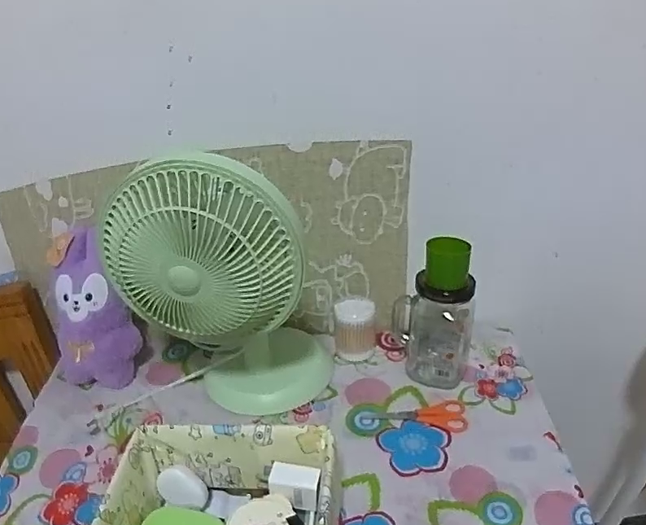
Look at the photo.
**Which has the lower depth value, the white charger cube at pixel (x=294, y=484) or point (x=148, y=40)?**
white charger cube at pixel (x=294, y=484)

**Pick the farther one: point (x=345, y=500) or the purple plush rabbit at pixel (x=91, y=308).**
purple plush rabbit at pixel (x=91, y=308)

**Does point (x=329, y=290) or the green desk fan at pixel (x=203, y=266) sit farther from the camera?**
point (x=329, y=290)

**Say the depth of point (x=605, y=72). In cm, please. Just the number.**
57.7

**How far is point (x=4, y=448) from me, looking through this camera? In cm, please. Just the number.**
81.4

**Is the separation between point (x=139, y=59) and the camera under 100 cm?**
yep

**How far is the purple plush rabbit at pixel (x=91, y=308) located from the green desk fan at pixel (x=203, y=266)? In cm, please. Just the number.**
26.8

